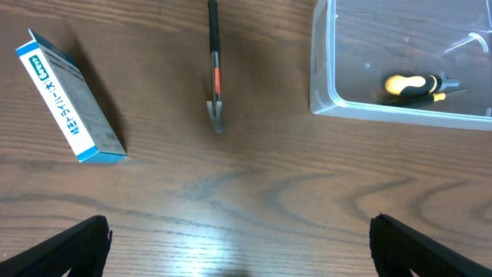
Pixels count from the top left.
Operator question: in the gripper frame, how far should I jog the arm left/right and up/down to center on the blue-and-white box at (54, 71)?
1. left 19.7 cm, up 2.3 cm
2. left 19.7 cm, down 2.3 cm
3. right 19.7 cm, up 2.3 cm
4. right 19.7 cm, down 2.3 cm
1
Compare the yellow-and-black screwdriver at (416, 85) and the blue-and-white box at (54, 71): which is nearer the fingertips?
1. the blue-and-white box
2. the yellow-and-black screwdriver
1
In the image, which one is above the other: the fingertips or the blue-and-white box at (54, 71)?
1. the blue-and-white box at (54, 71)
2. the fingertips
1
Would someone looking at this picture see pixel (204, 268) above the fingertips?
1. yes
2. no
2
